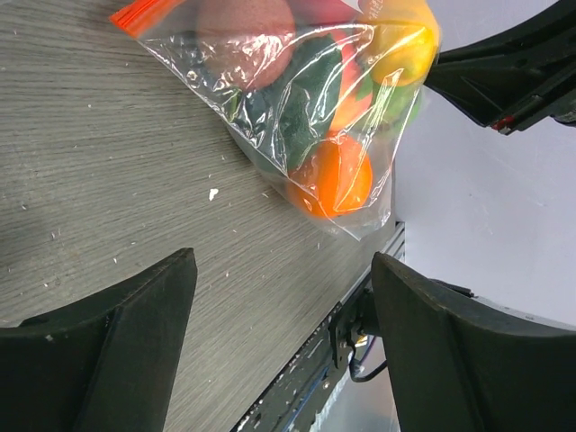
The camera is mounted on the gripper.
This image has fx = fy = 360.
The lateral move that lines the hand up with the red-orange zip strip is 7.0cm left.
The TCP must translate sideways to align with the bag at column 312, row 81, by 1.8cm right.
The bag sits 23.8cm from the camera.
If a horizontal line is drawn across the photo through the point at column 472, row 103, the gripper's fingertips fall below it.
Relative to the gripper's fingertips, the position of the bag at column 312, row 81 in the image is higher.
